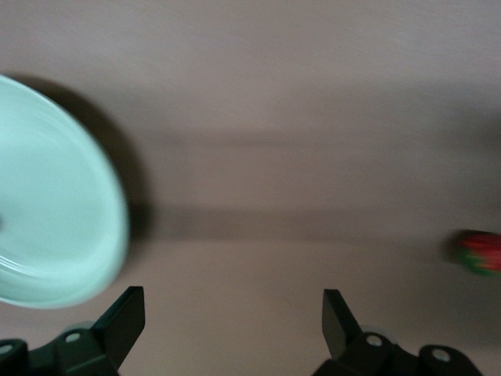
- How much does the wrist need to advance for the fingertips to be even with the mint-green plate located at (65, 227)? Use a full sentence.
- In the pointing direction, the distance still to close between the jaws and the mint-green plate located at (65, 227) is 0.101 metres.
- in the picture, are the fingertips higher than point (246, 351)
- Yes.
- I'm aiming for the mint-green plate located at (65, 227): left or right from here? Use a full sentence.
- The lateral correction needed for the mint-green plate located at (65, 227) is to the left.
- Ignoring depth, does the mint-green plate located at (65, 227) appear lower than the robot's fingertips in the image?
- No.
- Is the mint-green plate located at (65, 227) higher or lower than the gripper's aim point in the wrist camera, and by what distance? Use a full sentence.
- The TCP, moving up or down in the tool frame to center on the mint-green plate located at (65, 227), needs to go 0.022 metres up.
